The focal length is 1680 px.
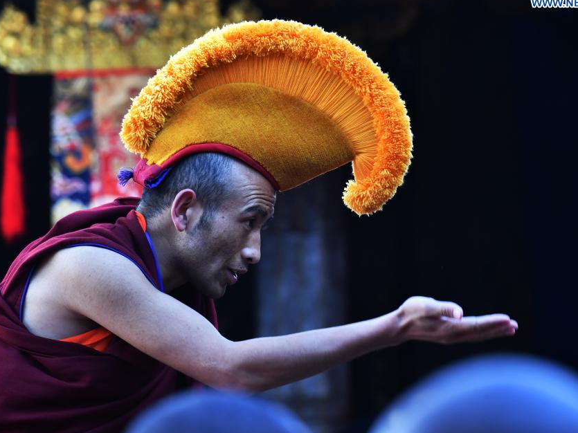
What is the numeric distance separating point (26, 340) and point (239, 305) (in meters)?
6.12

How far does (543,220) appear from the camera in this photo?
8542mm

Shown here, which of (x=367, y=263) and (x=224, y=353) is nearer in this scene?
(x=224, y=353)

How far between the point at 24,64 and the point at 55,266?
5.09m

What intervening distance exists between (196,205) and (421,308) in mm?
1085

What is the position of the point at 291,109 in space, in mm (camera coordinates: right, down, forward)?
(5, -256, 4020)

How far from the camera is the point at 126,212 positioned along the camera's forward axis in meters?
4.23

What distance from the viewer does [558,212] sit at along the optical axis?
8542mm

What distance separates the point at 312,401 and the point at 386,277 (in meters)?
0.82

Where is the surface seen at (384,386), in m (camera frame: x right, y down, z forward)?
(0.55, 0.97, 9.56)

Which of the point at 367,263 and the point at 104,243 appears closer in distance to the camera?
the point at 104,243

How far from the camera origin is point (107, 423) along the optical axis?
3644mm

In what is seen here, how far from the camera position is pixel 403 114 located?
12.7 feet

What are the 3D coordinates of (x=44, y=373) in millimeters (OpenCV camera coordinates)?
(-530, 340, 3637)

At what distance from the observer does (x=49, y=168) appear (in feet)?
31.9

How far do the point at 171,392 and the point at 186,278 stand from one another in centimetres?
30

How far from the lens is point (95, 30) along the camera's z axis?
8.72 metres

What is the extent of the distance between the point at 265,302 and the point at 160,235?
18.1 feet

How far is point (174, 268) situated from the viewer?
13.3 feet

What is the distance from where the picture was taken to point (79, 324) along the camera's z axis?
371cm

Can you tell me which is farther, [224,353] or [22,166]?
[22,166]
